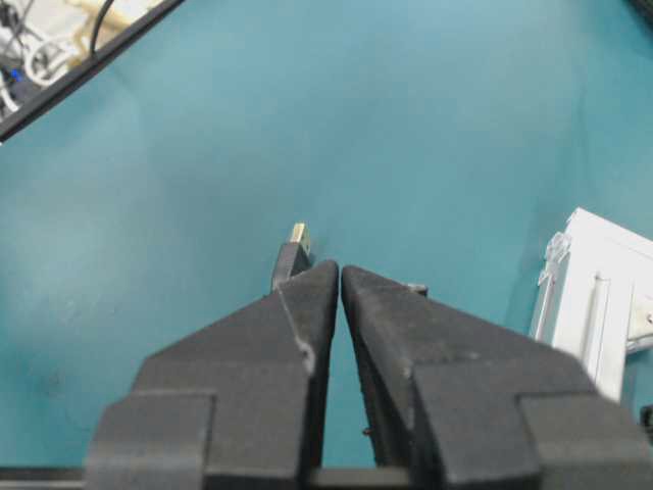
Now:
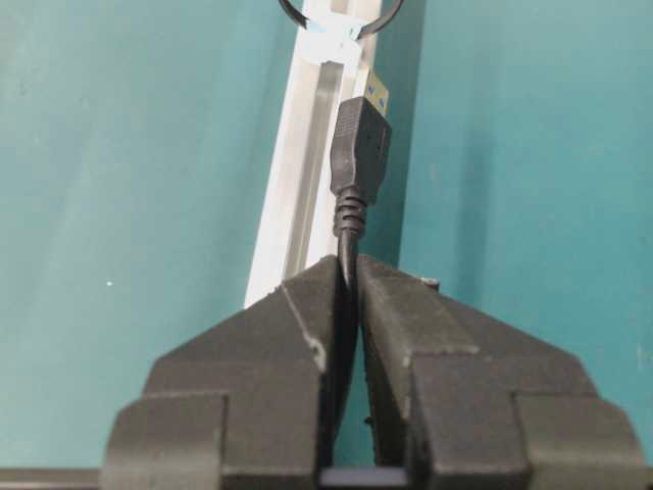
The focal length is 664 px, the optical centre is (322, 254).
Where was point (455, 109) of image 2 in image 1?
out of view
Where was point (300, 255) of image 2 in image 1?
out of view
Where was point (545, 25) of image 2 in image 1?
out of view
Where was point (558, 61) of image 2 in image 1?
out of view
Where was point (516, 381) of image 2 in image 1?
on the gripper
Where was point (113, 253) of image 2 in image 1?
out of view
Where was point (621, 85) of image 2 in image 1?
out of view
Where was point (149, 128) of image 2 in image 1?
out of view
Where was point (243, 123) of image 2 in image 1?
out of view
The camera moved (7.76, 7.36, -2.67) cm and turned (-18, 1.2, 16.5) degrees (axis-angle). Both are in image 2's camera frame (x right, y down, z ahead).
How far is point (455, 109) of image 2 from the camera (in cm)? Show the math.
Match in image 1: out of view, so can't triangulate
Estimated depth ~ 27.0 cm
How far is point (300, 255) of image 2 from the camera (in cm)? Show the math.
Match in image 1: out of view, so can't triangulate
Estimated depth ~ 22.0 cm
